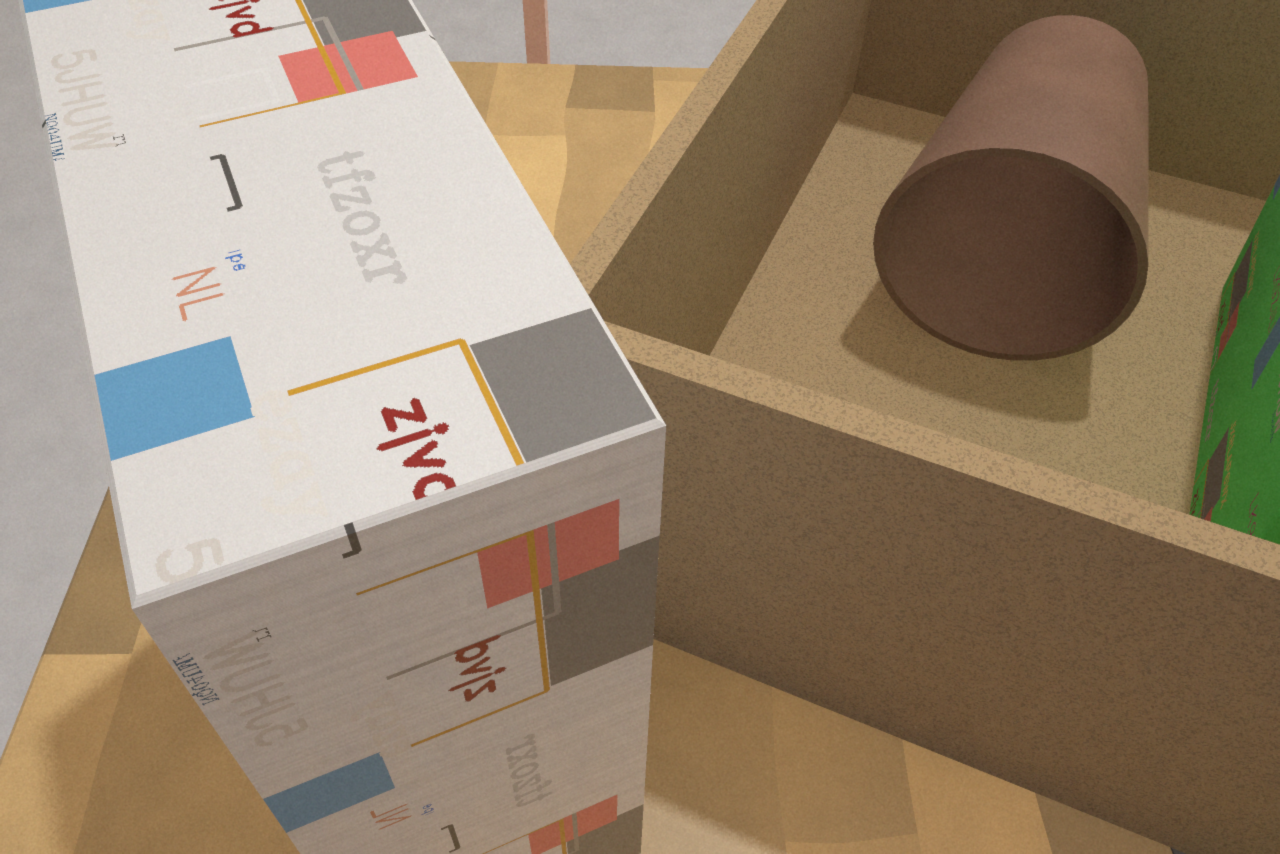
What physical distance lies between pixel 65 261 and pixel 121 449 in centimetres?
173.5

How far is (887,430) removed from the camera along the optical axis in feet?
0.74

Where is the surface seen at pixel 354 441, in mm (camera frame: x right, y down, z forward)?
(-31, 2, 118)

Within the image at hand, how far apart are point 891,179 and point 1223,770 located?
279mm

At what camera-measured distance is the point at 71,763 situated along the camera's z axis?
0.993 ft

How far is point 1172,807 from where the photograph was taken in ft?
0.91

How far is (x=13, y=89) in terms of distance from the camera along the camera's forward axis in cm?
190.2

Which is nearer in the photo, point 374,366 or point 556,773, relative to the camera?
point 374,366

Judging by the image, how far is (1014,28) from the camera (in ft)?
1.48

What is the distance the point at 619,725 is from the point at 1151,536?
111mm

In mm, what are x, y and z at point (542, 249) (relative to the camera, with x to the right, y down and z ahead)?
(-12, -22, 138)

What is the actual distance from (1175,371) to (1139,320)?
0.03 metres

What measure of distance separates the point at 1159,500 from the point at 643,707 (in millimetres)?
252

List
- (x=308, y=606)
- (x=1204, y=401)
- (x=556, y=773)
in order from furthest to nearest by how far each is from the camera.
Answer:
(x=1204, y=401) → (x=556, y=773) → (x=308, y=606)

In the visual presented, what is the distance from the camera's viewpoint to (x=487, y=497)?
0.383 ft

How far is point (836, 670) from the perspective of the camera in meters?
0.30

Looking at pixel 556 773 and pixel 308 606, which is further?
pixel 556 773

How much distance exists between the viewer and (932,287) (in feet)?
1.33

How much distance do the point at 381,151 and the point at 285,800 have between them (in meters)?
0.09

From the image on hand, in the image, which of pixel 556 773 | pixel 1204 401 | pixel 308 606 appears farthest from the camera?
pixel 1204 401

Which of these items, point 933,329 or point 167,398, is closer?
point 167,398

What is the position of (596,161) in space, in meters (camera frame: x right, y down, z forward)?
(-0.019, -0.115, 0.473)

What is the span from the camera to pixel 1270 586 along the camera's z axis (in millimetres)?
208
